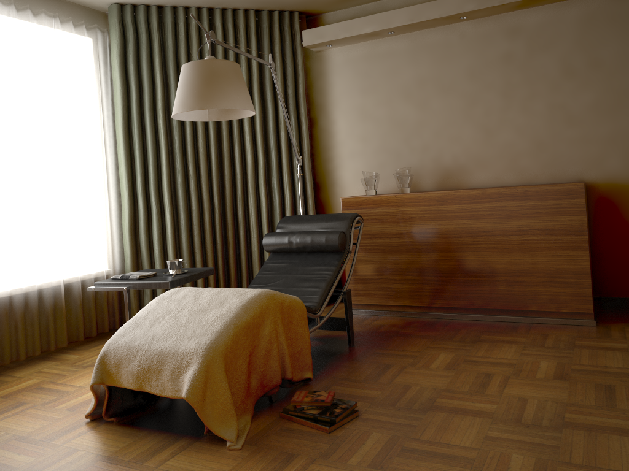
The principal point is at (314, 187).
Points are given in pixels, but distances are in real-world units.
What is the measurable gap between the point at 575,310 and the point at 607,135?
47.8 inches

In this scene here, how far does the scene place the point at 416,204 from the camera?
388 cm

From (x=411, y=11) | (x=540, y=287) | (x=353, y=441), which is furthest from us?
(x=411, y=11)

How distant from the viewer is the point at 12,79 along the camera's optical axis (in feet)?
11.3

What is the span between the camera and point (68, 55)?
3849 millimetres

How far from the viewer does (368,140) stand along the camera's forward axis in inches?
177

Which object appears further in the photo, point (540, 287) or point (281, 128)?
point (281, 128)

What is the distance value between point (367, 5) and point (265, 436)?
3.46m

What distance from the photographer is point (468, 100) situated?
162 inches

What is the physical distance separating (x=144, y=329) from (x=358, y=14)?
315 centimetres

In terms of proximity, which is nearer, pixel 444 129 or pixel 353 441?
pixel 353 441

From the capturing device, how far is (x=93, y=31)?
13.3ft

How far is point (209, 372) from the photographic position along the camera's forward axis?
7.04 ft

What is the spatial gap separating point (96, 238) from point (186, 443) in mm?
2188

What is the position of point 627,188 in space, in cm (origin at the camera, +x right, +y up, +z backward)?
(210, -1, -365)

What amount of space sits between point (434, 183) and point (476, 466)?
2.64 m

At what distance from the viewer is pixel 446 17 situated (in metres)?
3.98

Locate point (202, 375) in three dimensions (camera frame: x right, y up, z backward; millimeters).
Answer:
(-437, -738, -2116)

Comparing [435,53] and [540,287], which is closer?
[540,287]

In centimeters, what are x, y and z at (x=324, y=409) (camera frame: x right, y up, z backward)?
(4, -94, -229)

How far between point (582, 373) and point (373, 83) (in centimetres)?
268

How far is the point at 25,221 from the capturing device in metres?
3.47

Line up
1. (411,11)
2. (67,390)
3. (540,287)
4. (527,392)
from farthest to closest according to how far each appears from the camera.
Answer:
1. (411,11)
2. (540,287)
3. (67,390)
4. (527,392)
